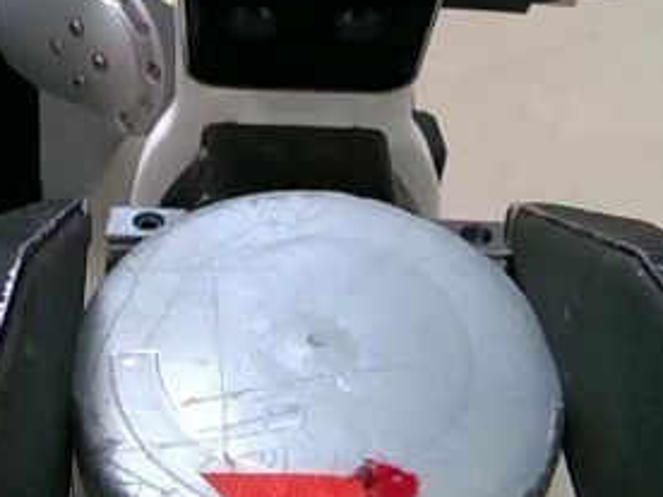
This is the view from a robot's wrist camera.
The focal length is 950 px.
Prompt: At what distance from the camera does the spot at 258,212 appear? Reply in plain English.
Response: Seen from the camera, the spot at 258,212 lies at a depth of 10.1 cm.

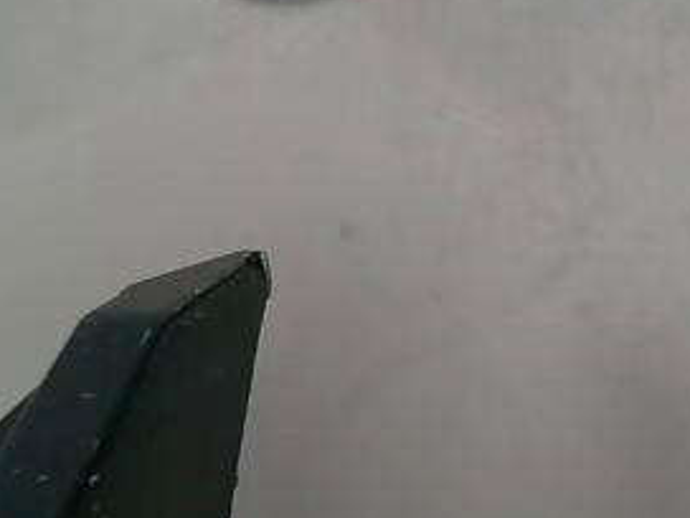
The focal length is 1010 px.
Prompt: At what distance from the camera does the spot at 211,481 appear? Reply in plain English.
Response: Seen from the camera, the spot at 211,481 lies at a depth of 8.8 cm.

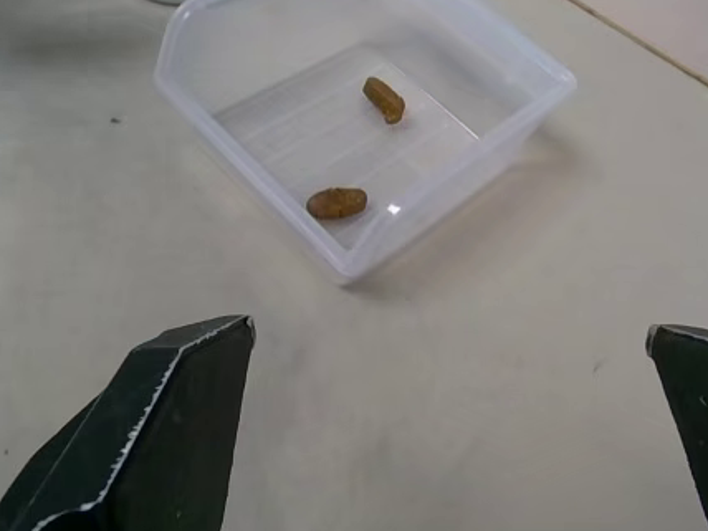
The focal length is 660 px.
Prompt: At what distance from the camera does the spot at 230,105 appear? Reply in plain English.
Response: Seen from the camera, the spot at 230,105 lies at a depth of 25.5 cm.

